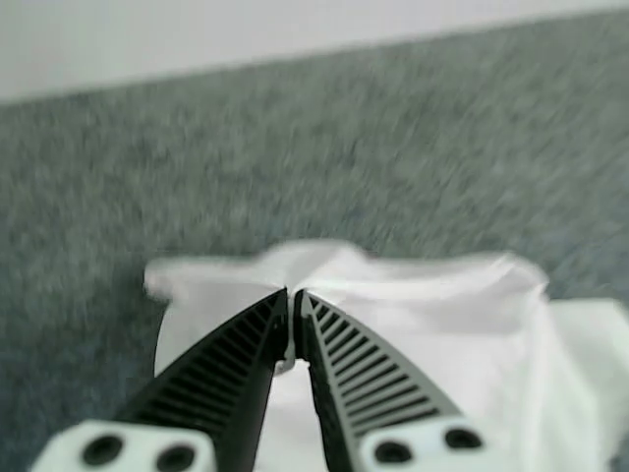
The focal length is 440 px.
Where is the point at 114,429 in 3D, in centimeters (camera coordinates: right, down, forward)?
(-3.3, 3.2, 7.4)

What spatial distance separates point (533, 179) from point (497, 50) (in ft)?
0.353

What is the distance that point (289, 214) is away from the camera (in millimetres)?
252

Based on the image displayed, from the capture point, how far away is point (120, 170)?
0.862 feet

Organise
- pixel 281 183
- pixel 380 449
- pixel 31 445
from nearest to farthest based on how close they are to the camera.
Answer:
1. pixel 380 449
2. pixel 31 445
3. pixel 281 183

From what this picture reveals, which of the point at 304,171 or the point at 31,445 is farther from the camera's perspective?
the point at 304,171

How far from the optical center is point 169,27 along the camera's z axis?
0.896 feet

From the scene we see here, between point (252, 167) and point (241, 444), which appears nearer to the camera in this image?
point (241, 444)

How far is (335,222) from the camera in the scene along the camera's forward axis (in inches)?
9.85

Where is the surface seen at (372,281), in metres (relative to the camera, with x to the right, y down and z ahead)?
(0.030, 0.023, 0.224)

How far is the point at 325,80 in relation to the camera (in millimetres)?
298

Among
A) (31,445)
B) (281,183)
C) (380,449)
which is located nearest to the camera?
(380,449)

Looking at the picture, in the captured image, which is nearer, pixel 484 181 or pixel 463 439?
pixel 463 439

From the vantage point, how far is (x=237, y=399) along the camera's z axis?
89mm

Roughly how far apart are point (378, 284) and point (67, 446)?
16.9cm

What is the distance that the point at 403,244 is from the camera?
0.245 metres

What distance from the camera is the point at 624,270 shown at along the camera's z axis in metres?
0.240

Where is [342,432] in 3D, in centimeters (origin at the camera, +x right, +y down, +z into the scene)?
(0.5, 3.4, 7.8)

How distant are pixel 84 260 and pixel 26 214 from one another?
0.153 ft

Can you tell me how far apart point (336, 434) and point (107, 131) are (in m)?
0.254

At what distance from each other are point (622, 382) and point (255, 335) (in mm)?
193

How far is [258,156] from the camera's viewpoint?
269mm

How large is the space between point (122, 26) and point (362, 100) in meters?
0.152
